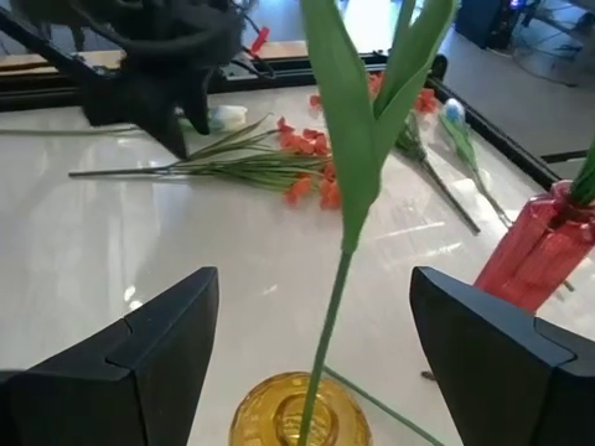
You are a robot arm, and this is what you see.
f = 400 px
Q: The red vase near x=552, y=237: still ahead of the fingertips after they advance 0.3 meters in the direction they face? (yes/no)
A: no
Q: The yellow vase near x=265, y=426: still ahead of the fingertips after they advance 0.021 meters in the direction they face? (yes/no)
A: yes
Q: Need to align with the yellow vase near x=265, y=426: what's my horizontal and vertical correction? Give it in meters. Answer in a sentence.
A: The move is 0.021 meters to the left and 0.106 meters down.
Q: Tell me the sideways distance I'd have to cover to line up with the red vase near x=552, y=237. Give it in meters. Tell me briefly.
A: Best guess: 0.173 meters to the right.
